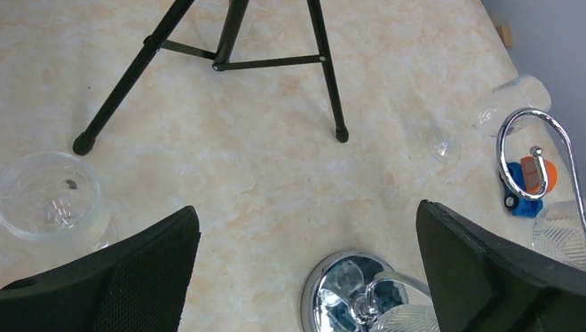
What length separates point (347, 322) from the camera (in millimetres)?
454

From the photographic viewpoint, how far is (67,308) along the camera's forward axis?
0.07 meters

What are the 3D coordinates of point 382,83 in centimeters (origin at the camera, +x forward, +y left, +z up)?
(64.2, -15.2, 13.9)

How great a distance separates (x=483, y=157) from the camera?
2.183ft

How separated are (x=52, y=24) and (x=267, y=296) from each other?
0.43 m

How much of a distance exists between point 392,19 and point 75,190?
2.056ft

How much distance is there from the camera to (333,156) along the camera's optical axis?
0.56 meters

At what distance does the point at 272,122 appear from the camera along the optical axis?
0.54 metres

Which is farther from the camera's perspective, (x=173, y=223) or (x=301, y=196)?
(x=301, y=196)

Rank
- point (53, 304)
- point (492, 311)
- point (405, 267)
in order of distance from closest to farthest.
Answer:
1. point (53, 304)
2. point (492, 311)
3. point (405, 267)

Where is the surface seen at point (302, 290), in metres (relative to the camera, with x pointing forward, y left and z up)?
(0.473, -0.012, -0.153)

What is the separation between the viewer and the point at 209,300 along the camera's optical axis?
1.422 feet

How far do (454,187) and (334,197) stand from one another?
8.76 inches

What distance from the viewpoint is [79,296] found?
0.07 m

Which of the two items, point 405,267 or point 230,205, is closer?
point 230,205

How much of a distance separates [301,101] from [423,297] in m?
0.33

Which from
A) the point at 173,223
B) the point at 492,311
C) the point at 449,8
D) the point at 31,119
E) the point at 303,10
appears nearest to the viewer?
the point at 492,311

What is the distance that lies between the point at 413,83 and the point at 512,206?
0.887 ft

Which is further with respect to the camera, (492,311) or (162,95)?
(162,95)

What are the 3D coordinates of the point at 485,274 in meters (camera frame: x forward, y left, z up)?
(0.091, -0.047, -0.027)

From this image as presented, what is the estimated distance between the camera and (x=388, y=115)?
62.1 cm

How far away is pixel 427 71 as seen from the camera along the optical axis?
69.4 cm

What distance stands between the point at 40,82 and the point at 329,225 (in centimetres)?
39.1
